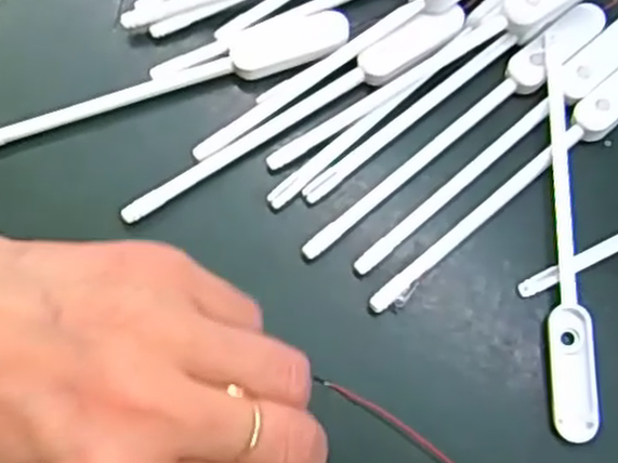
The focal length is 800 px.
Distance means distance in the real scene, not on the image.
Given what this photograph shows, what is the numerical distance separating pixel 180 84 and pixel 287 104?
0.134 ft

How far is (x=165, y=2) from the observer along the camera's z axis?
1.005 feet

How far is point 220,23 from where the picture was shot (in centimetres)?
30.8

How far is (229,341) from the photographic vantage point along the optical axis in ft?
0.71

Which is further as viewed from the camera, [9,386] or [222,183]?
[222,183]

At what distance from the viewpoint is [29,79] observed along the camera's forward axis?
0.30 metres

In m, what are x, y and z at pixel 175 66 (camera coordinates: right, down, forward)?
(-0.049, -0.061, 0.300)

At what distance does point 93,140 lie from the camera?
0.983 ft

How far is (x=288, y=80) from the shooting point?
29.9 centimetres

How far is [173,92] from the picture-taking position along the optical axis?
0.30 m

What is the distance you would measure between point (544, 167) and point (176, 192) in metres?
0.13

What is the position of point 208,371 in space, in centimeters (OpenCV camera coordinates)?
(-2.6, 3.6, 20.9)

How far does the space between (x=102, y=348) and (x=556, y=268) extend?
0.526ft

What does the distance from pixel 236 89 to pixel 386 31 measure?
6.0 centimetres

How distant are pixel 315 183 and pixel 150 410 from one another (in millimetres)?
120

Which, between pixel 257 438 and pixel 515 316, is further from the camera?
pixel 515 316

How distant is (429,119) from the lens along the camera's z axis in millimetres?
296

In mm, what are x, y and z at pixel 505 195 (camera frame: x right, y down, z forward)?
(71, -13, 288)

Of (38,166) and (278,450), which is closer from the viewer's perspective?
(278,450)

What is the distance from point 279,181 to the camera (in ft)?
0.96

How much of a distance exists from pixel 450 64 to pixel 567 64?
0.04 meters
